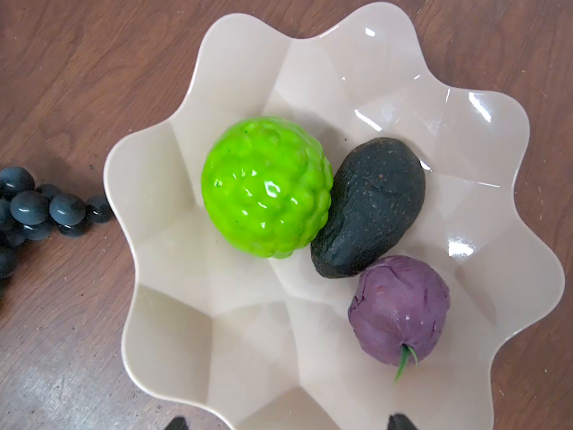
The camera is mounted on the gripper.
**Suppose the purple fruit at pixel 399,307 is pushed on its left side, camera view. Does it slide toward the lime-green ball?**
No.

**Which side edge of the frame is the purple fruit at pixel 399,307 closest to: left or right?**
Right.

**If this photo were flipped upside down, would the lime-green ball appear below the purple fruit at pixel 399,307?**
Yes.

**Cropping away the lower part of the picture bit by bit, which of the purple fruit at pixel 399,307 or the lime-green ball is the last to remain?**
The lime-green ball.

